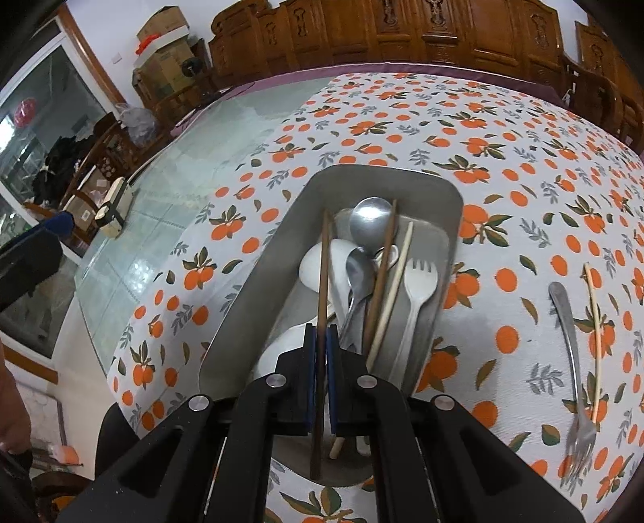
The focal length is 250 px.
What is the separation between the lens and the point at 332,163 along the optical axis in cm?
28.7

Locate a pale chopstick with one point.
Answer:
(595,314)

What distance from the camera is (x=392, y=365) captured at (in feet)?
0.512

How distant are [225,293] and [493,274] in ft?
0.802

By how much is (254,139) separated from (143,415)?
467 millimetres

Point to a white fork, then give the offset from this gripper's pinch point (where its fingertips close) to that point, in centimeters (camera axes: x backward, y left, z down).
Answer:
[418, 277], offset (-3.3, -6.7, -3.3)

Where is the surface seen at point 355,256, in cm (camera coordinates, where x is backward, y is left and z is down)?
(-18.5, -2.6, -1.1)

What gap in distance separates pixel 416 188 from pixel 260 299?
0.488ft

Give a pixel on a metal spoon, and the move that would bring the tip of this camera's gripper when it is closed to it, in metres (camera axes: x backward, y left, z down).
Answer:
(372, 223), offset (-0.071, -0.042, -0.076)

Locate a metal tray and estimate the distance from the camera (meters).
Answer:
(450, 200), 0.160 meters

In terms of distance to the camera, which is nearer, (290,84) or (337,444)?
(337,444)

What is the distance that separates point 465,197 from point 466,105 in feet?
0.818

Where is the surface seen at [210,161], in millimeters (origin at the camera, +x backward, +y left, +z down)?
(-422, 217, -217)

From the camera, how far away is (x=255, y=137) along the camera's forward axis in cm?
41.0

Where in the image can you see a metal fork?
(569, 334)

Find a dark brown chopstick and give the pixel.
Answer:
(323, 265)

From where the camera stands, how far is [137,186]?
54.4 centimetres

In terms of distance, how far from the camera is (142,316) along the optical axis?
0.258 metres

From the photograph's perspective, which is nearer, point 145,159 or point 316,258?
point 316,258

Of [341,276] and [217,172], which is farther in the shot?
[217,172]

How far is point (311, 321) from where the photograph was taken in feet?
0.595

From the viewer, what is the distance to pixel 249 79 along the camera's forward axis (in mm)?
1239

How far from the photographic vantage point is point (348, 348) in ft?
0.539
